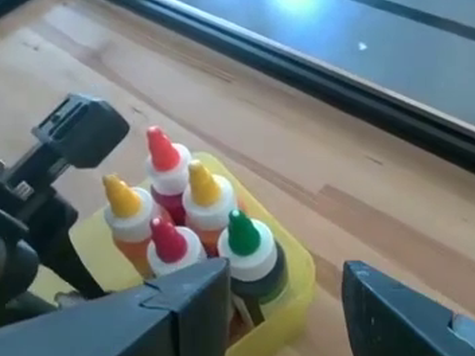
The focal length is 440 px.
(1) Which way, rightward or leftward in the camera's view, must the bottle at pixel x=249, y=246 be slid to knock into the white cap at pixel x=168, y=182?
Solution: Leftward.
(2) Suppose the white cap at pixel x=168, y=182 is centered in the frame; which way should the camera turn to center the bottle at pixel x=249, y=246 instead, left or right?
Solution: Right.
